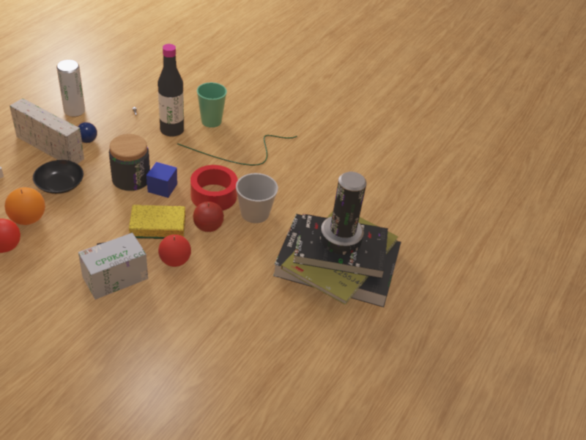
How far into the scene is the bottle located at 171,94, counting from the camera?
167 cm

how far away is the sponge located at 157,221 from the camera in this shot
150 cm

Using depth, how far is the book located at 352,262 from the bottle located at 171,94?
61 cm

